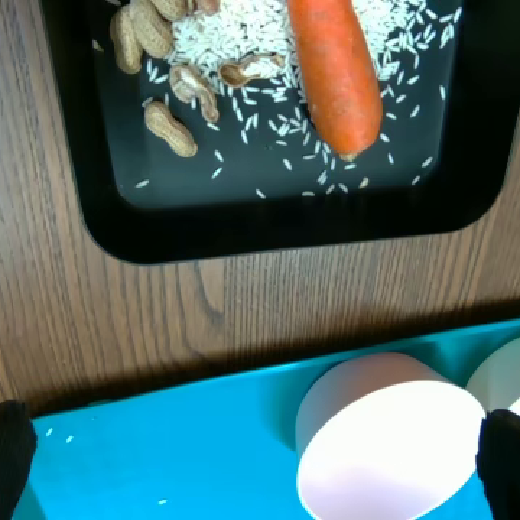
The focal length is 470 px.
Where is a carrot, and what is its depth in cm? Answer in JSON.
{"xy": [337, 67], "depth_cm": 18.6}
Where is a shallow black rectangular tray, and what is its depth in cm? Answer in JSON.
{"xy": [192, 218], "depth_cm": 22.8}
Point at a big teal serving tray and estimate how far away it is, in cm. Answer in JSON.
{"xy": [176, 452], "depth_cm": 30.1}
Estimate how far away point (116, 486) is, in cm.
30.4
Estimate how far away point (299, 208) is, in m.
0.237
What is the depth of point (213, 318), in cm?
26.5
